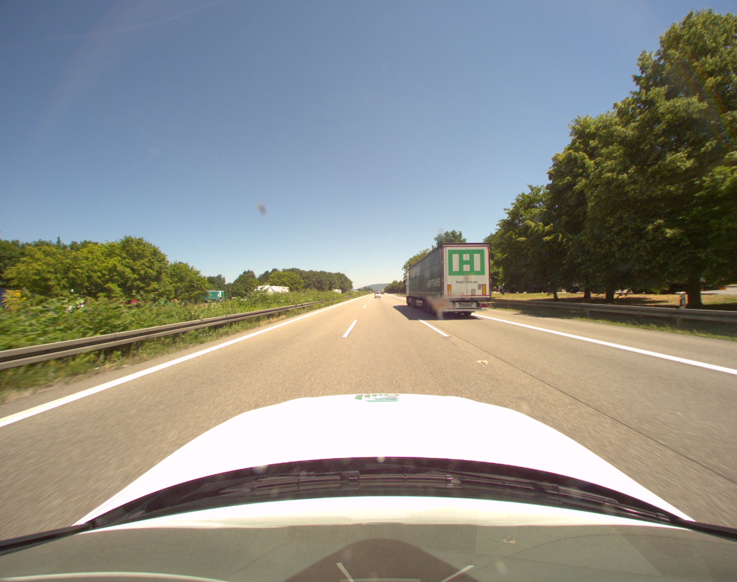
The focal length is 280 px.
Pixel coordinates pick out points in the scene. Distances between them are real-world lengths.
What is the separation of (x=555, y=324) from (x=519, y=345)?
577 centimetres

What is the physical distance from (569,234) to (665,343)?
15.6 m

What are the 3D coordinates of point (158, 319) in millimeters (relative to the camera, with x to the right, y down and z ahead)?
(-6525, 893, 8358)

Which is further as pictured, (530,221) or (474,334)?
(530,221)

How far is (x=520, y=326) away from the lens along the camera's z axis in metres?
11.2

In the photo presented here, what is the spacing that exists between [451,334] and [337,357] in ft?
15.4

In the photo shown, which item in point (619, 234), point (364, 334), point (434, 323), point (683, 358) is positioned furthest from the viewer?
point (619, 234)

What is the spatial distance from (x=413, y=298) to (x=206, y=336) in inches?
745

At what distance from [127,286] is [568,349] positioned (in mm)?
44585

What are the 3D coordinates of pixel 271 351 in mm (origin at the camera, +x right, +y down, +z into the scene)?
(-2790, 1654, 7500)

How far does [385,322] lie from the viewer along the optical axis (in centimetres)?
1401

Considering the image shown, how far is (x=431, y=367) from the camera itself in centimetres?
552

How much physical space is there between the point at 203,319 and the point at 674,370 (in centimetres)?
1245

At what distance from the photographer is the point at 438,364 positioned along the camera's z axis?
5707 millimetres

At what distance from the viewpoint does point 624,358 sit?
5.87m

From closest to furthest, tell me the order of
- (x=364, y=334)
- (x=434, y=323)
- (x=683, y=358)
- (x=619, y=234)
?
1. (x=683, y=358)
2. (x=364, y=334)
3. (x=434, y=323)
4. (x=619, y=234)

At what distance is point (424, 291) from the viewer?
63.9 ft

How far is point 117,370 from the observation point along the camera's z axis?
5.76m

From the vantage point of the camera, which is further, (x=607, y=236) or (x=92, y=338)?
(x=607, y=236)

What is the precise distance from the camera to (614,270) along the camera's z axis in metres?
15.3

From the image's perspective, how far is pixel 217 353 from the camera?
7284mm

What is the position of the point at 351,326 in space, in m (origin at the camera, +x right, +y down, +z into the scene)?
(-1.00, 1.66, 12.44)

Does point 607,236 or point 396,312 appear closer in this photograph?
point 607,236
